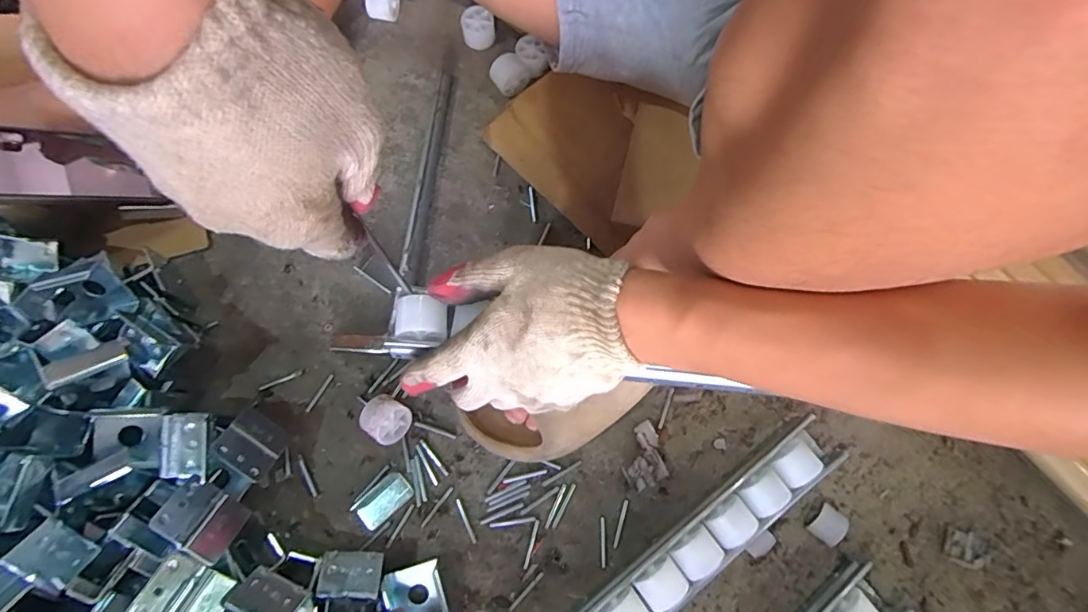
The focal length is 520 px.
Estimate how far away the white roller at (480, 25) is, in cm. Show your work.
Endpoints: (478, 5), (478, 51)
Physical span: about 4.9 cm
Span in the image = 51 - 5 = 46 px
Depth = focal length * physical span / span in the image = 520 * 4.9 / 46 = 55.4 cm
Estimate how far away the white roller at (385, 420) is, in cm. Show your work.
Endpoints: (365, 403), (406, 434)
Physical span: about 4.3 cm
Span in the image = sqrt((406 - 365)^2 + (434 - 403)^2) = 51 px
Depth = focal length * physical span / span in the image = 520 * 4.3 / 51 = 43.8 cm
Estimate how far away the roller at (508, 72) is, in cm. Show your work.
Endpoints: (497, 57), (523, 89)
Physical span: about 4.3 cm
Span in the image = sqrt((523 - 497)^2 + (89 - 57)^2) = 41 px
Depth = focal length * physical span / span in the image = 520 * 4.3 / 41 = 54.5 cm
